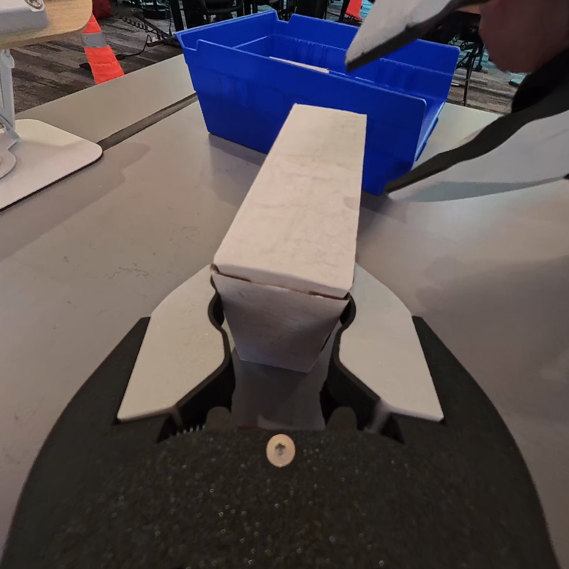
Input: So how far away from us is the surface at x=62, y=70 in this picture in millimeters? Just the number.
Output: 2126
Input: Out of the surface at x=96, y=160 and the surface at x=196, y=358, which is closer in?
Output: surface at x=196, y=358
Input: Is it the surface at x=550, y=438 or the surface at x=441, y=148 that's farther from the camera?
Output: surface at x=441, y=148
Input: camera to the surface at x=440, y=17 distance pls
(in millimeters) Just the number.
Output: 66
